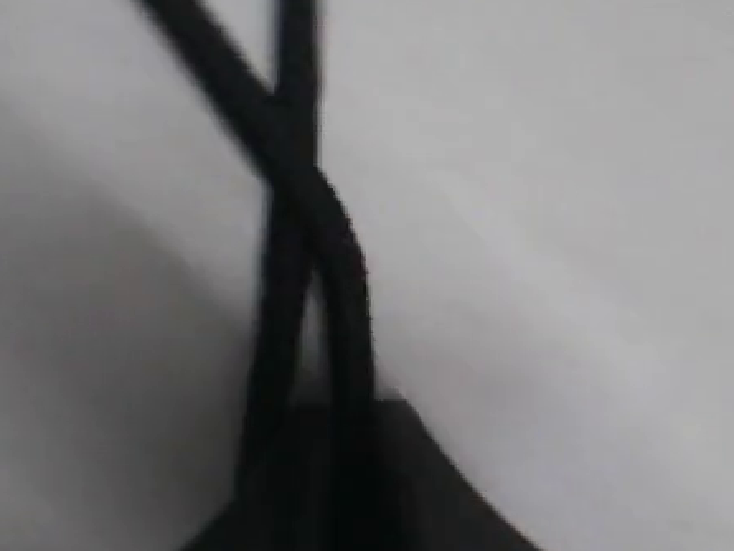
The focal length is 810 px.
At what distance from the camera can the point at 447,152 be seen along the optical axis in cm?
12.5

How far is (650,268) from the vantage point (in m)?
0.136

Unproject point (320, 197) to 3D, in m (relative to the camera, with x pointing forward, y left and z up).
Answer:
(0.117, 0.007, 0.011)

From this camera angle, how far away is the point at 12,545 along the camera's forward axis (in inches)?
4.66

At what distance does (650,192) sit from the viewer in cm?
13.4

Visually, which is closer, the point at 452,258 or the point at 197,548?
the point at 197,548

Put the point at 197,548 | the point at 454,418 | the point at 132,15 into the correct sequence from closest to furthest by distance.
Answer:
the point at 197,548, the point at 132,15, the point at 454,418

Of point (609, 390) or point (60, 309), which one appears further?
point (609, 390)

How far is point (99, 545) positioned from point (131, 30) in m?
0.076

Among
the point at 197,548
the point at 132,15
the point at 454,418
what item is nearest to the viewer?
the point at 197,548

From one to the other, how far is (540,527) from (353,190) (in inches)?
2.54

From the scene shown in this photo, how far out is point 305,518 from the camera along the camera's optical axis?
8.3 cm

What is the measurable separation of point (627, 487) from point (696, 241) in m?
0.043

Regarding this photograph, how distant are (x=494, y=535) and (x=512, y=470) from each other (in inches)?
2.22

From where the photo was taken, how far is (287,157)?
115 mm

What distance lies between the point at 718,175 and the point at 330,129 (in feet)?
0.213

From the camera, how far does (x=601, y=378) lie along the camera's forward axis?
0.136 metres

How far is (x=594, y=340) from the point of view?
135 millimetres

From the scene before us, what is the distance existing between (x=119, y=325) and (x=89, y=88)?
0.111 feet

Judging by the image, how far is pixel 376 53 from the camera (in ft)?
0.395

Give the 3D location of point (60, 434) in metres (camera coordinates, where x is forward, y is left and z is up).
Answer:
(0.117, 0.045, -0.023)

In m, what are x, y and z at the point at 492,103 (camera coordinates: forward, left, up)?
(0.126, -0.019, 0.026)
